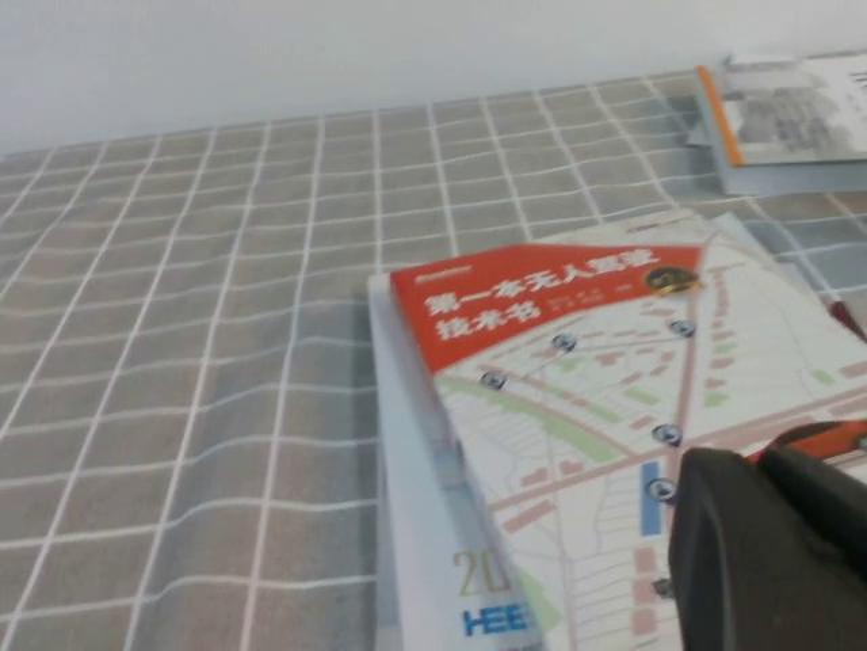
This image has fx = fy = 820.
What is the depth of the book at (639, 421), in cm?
34.2
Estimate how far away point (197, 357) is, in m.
0.455
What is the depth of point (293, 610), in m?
0.307
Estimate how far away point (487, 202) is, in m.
0.567
